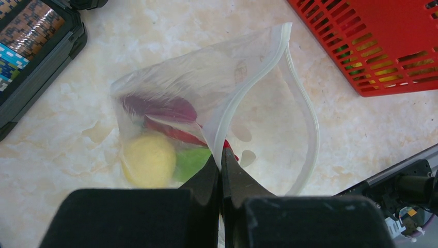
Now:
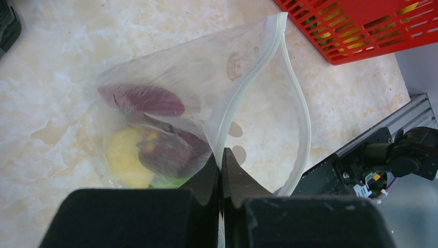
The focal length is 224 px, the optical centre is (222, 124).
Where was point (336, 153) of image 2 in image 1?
[367, 181]
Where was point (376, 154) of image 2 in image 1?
[412, 187]
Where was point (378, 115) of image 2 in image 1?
[416, 146]
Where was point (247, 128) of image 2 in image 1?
[276, 146]
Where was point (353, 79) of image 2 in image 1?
[389, 106]
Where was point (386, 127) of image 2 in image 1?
[425, 160]
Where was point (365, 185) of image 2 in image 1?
[399, 220]
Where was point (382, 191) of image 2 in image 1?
[418, 229]
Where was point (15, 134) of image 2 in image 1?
[69, 130]
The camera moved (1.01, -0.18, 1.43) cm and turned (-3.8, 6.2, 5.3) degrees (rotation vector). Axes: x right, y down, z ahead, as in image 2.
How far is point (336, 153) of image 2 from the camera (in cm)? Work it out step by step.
In image 1: (367, 181)
Lens distortion: small
With the camera's turn undone = (367, 181) rotated by (3.8, -6.2, -5.3) degrees = (337, 151)
Shift in y = 151 − 153 = -2 px, too small to triangulate
Estimated depth ≈ 48.5 cm
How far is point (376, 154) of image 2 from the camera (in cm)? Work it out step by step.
In image 1: (412, 187)
Lens distortion: small
With the camera's turn undone = (412, 187) rotated by (3.8, -6.2, -5.3) degrees = (375, 152)
Shift in y = 152 − 154 = -2 px, too small to triangulate
Estimated depth ≈ 46.0 cm
